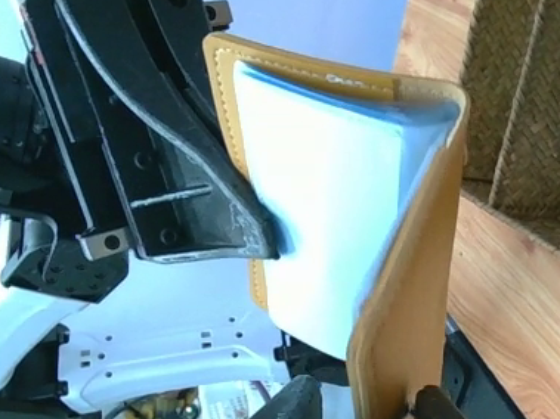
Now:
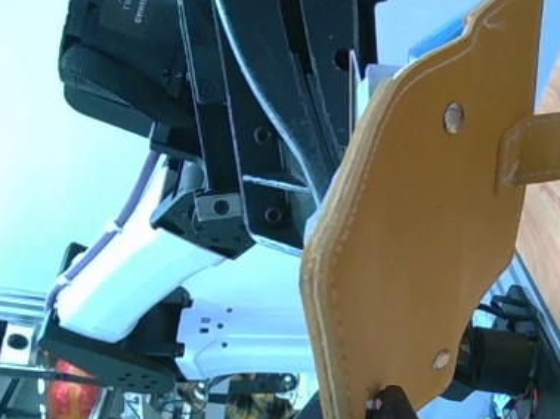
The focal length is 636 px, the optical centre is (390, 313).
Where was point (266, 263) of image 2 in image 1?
[143, 287]
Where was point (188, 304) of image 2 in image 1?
[65, 340]
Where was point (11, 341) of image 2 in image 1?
out of view
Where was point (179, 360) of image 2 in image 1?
[65, 398]
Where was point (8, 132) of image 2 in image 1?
out of view
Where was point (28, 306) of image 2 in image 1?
out of view
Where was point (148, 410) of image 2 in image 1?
out of view
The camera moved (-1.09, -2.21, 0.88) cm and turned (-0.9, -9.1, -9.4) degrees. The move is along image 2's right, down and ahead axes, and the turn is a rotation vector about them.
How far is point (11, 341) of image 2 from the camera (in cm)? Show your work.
In image 1: out of view, so can't triangulate
Estimated depth ≈ 86.7 cm
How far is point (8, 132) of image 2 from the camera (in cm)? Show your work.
In image 1: out of view, so can't triangulate
Estimated depth ≈ 73.6 cm
